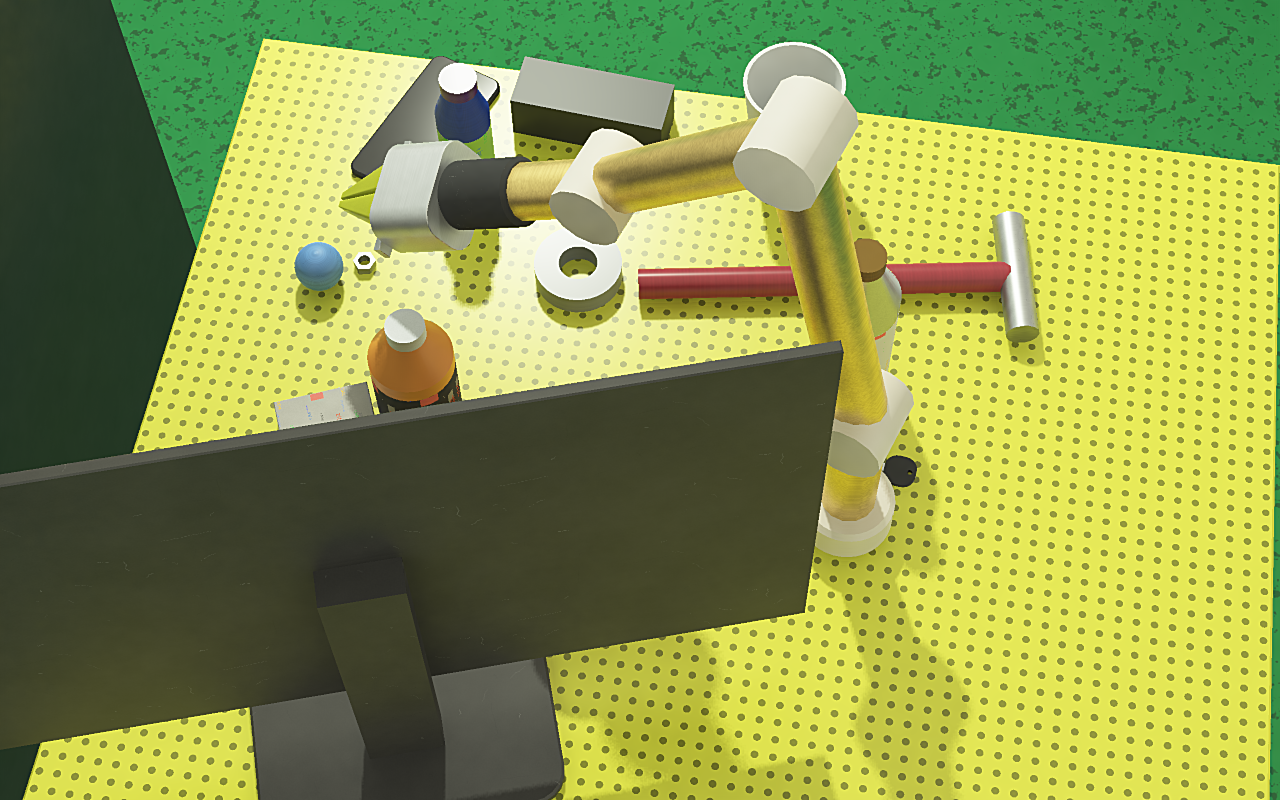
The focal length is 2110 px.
[request] I want to know how far the ball at <318, 266> is from the camera. Round it.
[reply] The camera is 1.7 meters from the ball at <318, 266>.
[request] Out of the spot at pixel <824, 135> and the spot at pixel <1101, 431>, which is closer in?
[reply] The spot at pixel <824, 135> is closest.
[request] Could you check if the spot at pixel <303, 264> is closer to the camera than 0.92 meters?
[reply] No.
[request] Estimate the real-world distance between the bottle at <412, 363> and the ball at <318, 266>. Round it.
[reply] 0.2 meters or so.
[request] Range to the nut at <362, 258>? Round it.
[reply] About 1.7 meters.
[request] How much distance separates the camera from the bottle at <412, 363>? Round it.
[reply] That's 1.6 meters.
[request] does the spot at pixel <277, 294> sit closer to the lens than the spot at pixel <722, 401> does
[reply] No.
